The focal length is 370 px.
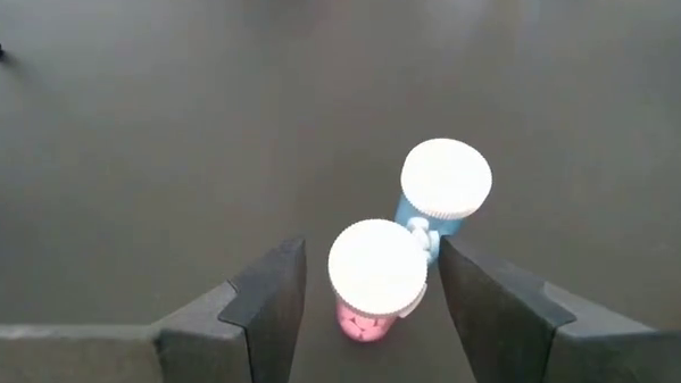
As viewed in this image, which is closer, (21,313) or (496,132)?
(21,313)

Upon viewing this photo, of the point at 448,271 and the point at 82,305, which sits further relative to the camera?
the point at 82,305

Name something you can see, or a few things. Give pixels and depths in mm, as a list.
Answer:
- pink bottle (375, 280): 98 mm

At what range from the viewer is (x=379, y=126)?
0.208m

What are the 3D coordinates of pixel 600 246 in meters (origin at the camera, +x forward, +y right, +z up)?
(0.175, 0.124, -0.026)

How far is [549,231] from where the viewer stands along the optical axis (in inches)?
7.00

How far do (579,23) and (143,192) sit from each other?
305 millimetres

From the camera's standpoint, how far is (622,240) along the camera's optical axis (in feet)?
0.578

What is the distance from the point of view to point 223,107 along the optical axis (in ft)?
0.699

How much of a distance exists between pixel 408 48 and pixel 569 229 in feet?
0.478

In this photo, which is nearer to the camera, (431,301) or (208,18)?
(431,301)

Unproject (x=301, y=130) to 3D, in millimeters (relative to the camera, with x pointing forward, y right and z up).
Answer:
(206, -22, 34)

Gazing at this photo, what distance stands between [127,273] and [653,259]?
24.1cm

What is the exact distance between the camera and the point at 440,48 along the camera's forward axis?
0.244m

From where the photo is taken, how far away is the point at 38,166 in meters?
0.190

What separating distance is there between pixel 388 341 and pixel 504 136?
0.130 meters

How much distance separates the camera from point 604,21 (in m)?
0.263

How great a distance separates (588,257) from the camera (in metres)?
0.171
